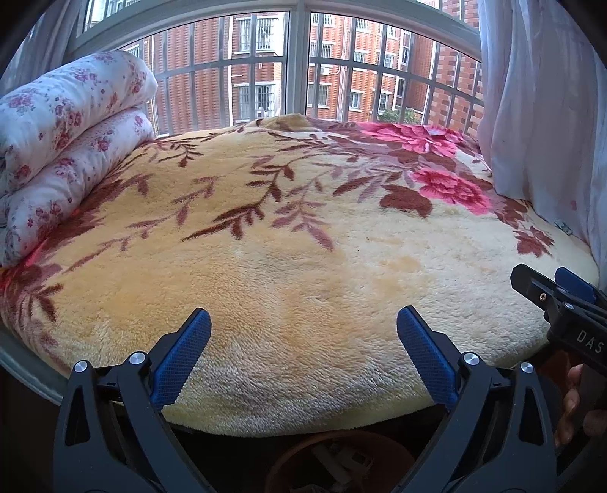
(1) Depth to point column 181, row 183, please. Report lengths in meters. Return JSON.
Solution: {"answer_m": 0.335}
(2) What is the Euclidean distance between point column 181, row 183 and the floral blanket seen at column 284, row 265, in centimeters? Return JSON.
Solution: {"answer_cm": 25.5}
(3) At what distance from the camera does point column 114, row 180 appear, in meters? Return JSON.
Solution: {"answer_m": 0.349}
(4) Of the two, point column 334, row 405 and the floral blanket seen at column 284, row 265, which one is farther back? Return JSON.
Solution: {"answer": "floral blanket seen at column 284, row 265"}
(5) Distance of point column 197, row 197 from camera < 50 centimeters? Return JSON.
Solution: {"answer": true}
